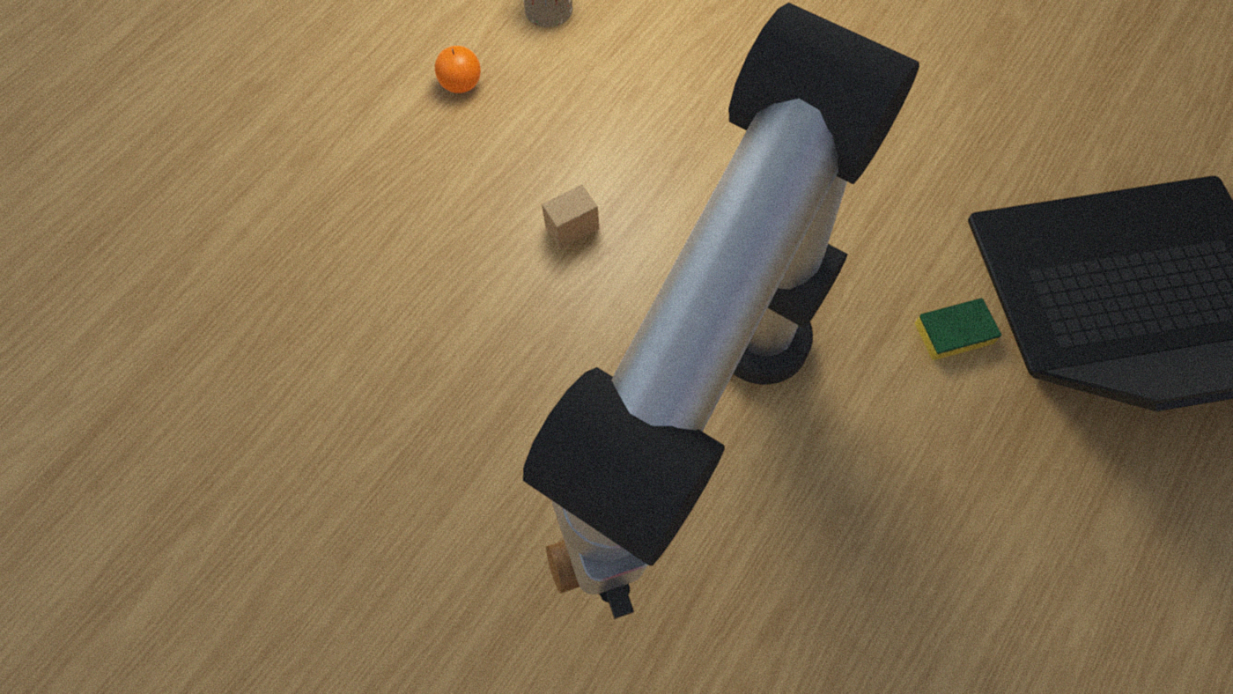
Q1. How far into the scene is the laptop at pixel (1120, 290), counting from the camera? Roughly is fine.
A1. In camera coordinates, the laptop at pixel (1120, 290) has a depth of 1083 millimetres.

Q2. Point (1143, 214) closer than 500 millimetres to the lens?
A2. no

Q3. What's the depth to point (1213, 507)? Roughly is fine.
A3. The depth at point (1213, 507) is 979 millimetres.

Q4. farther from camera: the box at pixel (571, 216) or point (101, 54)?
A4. Of the box at pixel (571, 216) and point (101, 54), the camera is farther from point (101, 54).

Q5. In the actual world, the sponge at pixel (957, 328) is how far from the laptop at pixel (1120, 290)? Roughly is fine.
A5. Straight-line distance, the sponge at pixel (957, 328) to the laptop at pixel (1120, 290): 228 millimetres.

